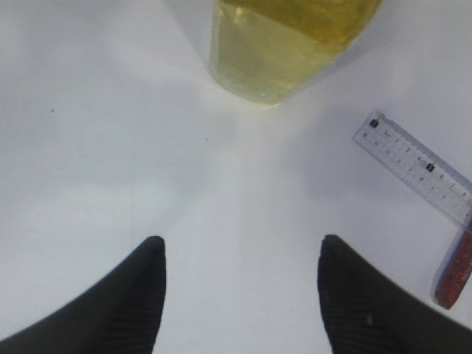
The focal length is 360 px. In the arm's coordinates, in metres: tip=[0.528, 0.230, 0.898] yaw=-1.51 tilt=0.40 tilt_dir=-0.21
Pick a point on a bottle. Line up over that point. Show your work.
Bottle: at (287, 44)
Going straight down, the gripper lands at: (218, 214)
Error right in the picture ≈ 0.020 m
Error up in the picture ≈ 0.081 m
Picture right, in the arm's axes = (cos(yaw), sin(yaw)) = (cos(-1.51), sin(-1.51)) = (0.061, -0.998)
Picture up, in the arm's axes = (-sin(yaw), cos(yaw)) = (0.998, 0.061)
Move = error right × picture right + error up × picture up = 0.020 × (0.061, -0.998) + 0.081 × (0.998, 0.061) = (0.082, -0.015) m
New position = tip + move = (0.528, 0.230) + (0.082, -0.015) = (0.610, 0.215) m
Distance to move = √(0.082² + (-0.015)²) = 0.083 m
Lined up before the move (within 0.02 m)? 0.083 ≥ 0.02, so no
